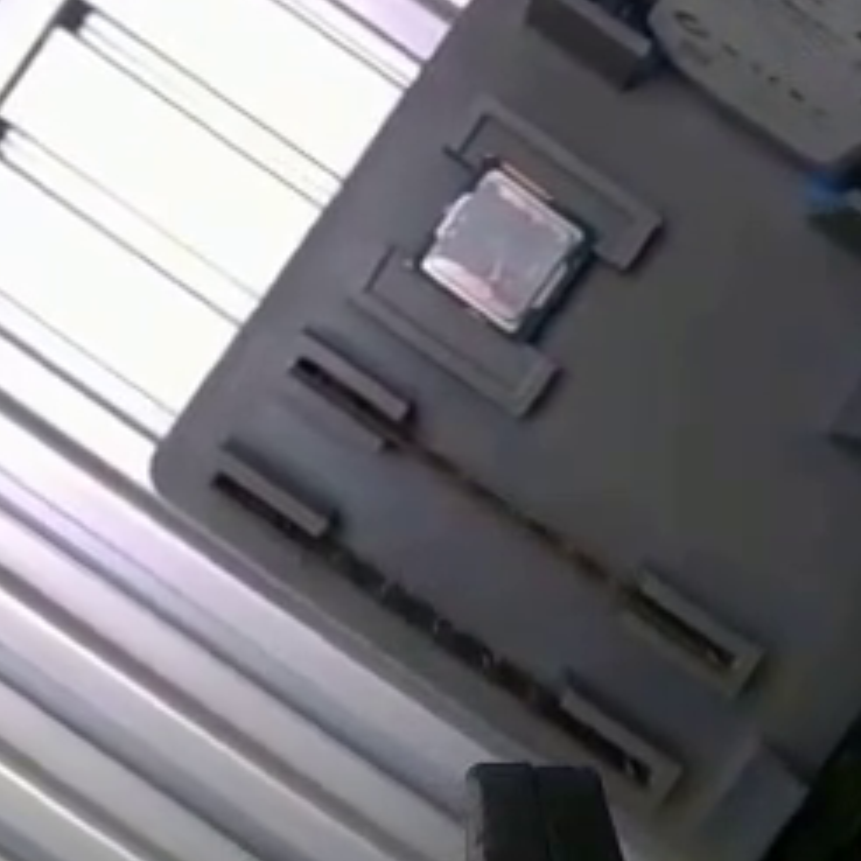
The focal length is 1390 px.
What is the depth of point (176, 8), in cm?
37.5
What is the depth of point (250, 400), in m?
0.368
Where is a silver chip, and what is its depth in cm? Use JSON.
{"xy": [498, 253], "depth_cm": 35.7}
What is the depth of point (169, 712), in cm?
37.8
